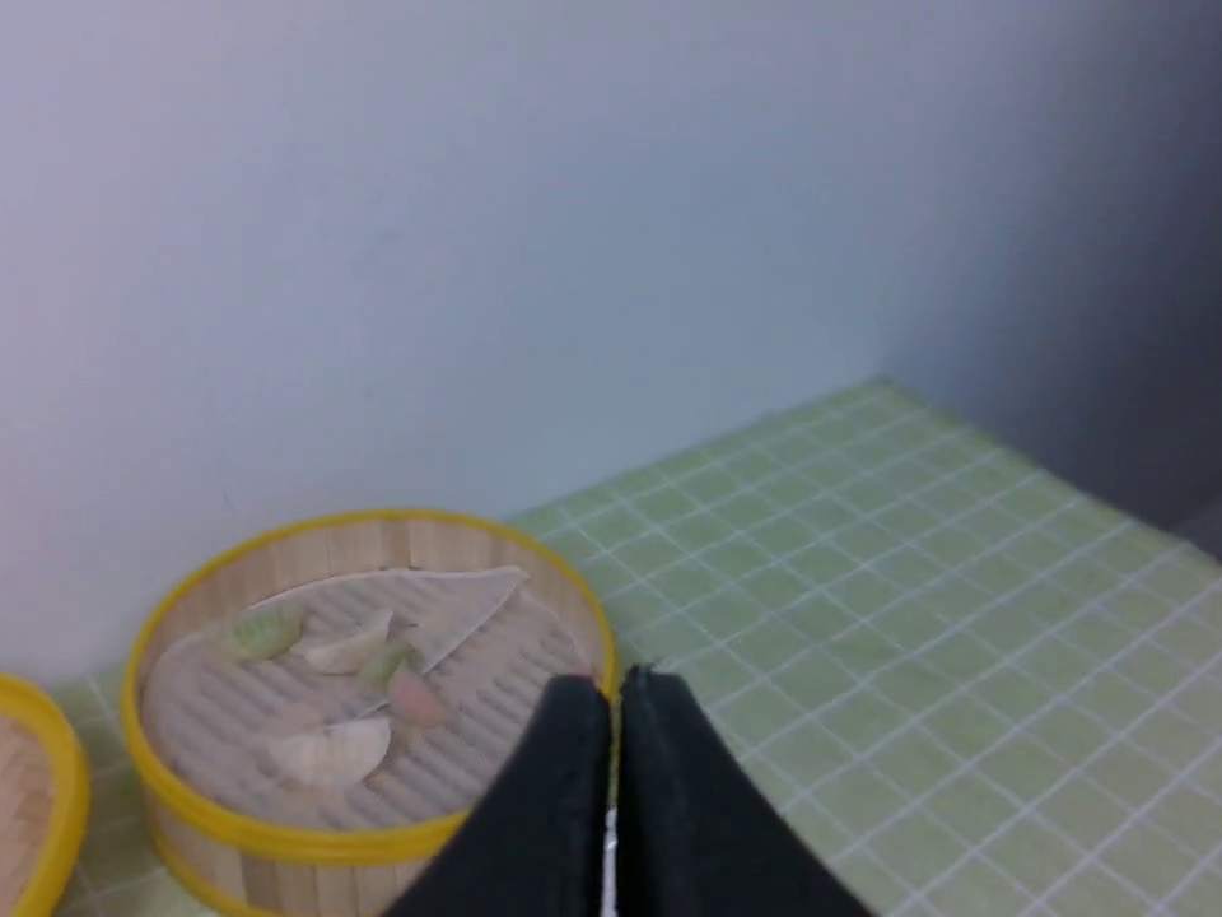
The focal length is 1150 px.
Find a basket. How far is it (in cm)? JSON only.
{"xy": [257, 864], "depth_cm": 51.5}
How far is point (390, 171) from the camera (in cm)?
63.8
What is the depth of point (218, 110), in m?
0.56
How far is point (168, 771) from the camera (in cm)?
55.9
